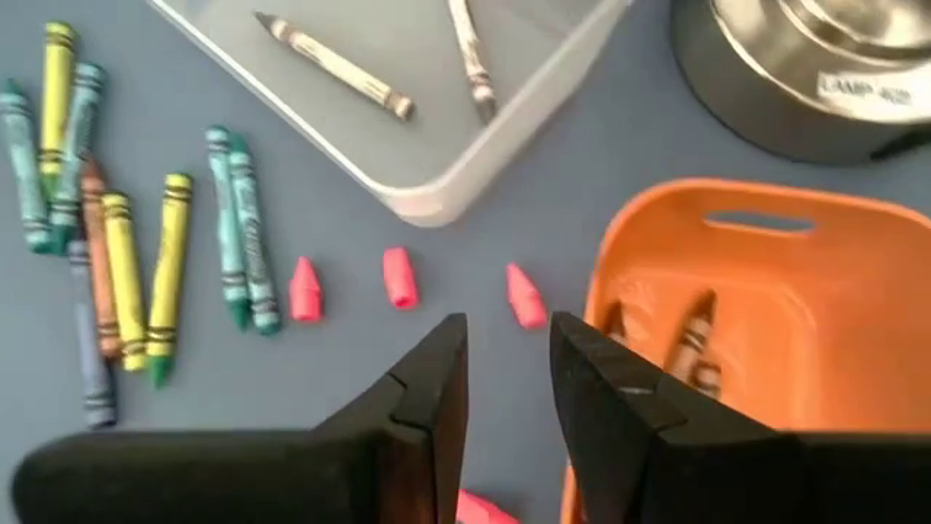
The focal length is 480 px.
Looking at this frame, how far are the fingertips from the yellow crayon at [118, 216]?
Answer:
The gap is 18.9 cm.
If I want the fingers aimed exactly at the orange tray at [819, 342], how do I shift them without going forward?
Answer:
11.9 cm to the right and 3.3 cm down to line up with the orange tray.
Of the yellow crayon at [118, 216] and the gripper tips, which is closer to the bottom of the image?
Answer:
The gripper tips are closer to the bottom edge than the yellow crayon at [118, 216].
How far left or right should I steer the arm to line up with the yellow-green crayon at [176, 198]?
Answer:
About 13.5 cm to the left.
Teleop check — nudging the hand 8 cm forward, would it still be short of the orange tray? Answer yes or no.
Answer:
no
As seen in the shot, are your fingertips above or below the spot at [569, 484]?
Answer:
The fingertips appear above the spot at [569, 484] in the shot.
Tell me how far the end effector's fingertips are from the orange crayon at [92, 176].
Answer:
About 20.9 cm.
